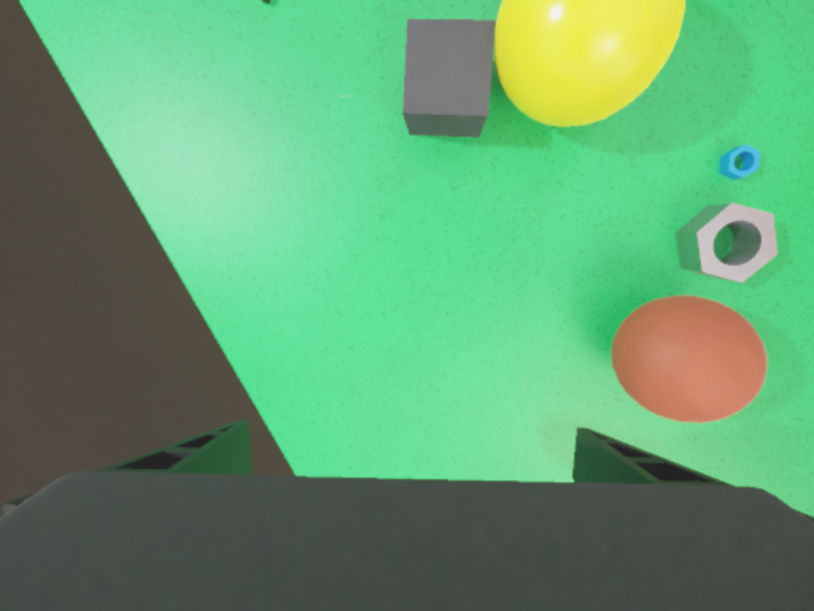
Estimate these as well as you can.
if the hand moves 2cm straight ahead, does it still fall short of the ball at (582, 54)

yes

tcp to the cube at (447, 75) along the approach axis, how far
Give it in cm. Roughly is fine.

7cm

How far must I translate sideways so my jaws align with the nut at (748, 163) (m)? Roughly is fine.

0.16m to the right

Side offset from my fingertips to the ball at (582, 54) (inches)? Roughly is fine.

2in to the right

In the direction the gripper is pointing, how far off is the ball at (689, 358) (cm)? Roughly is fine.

5cm

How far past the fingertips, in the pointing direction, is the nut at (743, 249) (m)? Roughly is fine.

0.09m

